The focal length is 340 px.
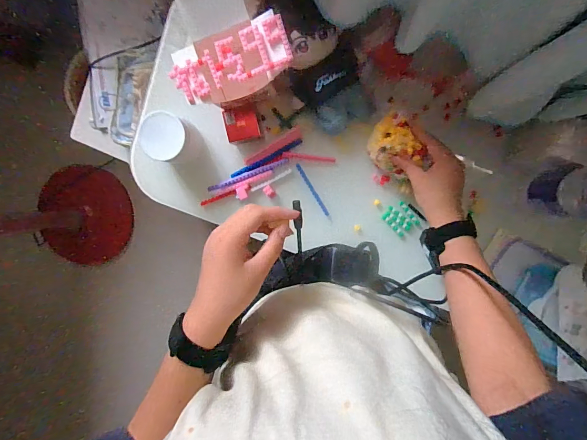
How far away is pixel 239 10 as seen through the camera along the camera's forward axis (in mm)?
479

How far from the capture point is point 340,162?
574mm

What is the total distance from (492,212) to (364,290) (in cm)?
28.8

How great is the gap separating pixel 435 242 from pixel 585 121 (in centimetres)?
21.7

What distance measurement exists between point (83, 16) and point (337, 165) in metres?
0.68

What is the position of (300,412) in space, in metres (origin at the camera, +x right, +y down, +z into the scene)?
(0.005, 0.132, 0.231)

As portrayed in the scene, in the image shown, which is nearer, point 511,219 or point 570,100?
point 570,100

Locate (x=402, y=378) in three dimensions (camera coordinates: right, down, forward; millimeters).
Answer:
(87, 126, 269)

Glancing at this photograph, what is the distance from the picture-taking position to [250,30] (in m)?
0.47

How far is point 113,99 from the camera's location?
2.513ft

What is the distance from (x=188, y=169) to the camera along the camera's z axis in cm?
59.1

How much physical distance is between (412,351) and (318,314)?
98 mm

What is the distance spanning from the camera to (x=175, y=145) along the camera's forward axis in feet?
1.74

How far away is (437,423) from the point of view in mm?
226

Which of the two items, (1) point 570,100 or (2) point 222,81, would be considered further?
(2) point 222,81

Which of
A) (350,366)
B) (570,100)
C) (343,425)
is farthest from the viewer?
(570,100)

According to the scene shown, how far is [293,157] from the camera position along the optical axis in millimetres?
578

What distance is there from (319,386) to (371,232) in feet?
1.17

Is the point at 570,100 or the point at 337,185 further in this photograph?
the point at 337,185

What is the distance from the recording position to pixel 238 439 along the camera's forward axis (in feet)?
0.69

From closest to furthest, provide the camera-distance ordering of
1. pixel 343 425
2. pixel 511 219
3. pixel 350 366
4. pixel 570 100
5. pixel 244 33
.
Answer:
pixel 343 425 < pixel 350 366 < pixel 570 100 < pixel 244 33 < pixel 511 219

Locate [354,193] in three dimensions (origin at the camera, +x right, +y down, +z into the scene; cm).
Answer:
(10.5, -4.5, 58.0)

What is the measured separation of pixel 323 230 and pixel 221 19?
35.9 centimetres
